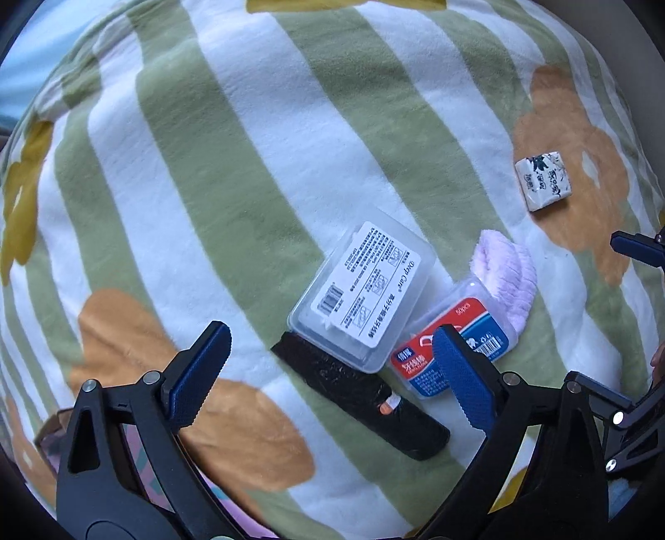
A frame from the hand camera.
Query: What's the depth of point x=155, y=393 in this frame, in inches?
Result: 2.3
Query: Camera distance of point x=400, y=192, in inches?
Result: 6.6
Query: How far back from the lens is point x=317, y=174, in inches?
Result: 6.6
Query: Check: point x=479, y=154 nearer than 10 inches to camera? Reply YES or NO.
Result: YES.
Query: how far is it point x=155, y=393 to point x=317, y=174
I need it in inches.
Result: 6.0
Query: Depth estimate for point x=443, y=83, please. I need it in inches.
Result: 6.6
